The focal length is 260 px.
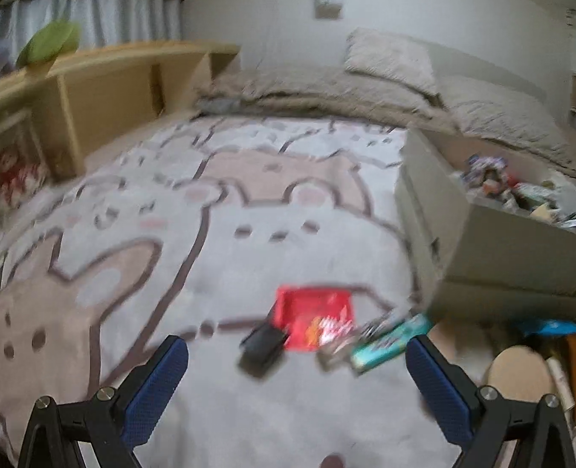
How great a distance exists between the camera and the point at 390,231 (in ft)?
1.02

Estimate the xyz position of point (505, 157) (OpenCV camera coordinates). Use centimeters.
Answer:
(35.4, -14.1, 30.9)

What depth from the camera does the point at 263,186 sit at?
0.41 meters

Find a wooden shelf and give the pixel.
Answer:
(84,86)

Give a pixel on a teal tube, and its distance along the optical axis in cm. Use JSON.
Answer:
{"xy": [391, 344], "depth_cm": 17.4}

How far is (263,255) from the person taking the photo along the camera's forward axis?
26.8 cm

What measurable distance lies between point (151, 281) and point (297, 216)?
0.19 meters

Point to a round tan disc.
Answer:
[519, 374]

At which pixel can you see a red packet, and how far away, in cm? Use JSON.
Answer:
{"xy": [316, 318], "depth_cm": 20.0}

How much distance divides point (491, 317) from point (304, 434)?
0.20m

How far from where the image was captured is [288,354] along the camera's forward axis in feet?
0.57

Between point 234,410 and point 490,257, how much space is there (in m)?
0.21

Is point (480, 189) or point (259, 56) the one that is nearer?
point (480, 189)

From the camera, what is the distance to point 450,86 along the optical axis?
0.83 metres

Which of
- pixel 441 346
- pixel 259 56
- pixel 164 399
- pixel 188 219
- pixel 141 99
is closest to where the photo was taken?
pixel 164 399

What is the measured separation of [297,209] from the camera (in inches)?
13.82

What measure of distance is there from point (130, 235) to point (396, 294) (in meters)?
0.31

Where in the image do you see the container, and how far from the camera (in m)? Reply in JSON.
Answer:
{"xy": [510, 252], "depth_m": 0.145}

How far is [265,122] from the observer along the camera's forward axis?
74.8cm

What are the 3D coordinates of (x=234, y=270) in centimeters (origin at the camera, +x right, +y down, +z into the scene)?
(-5.2, 3.4, 24.8)

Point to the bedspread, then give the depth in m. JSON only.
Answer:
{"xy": [229, 244], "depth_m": 0.284}

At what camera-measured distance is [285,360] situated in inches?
6.70

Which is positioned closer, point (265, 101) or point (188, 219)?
point (188, 219)
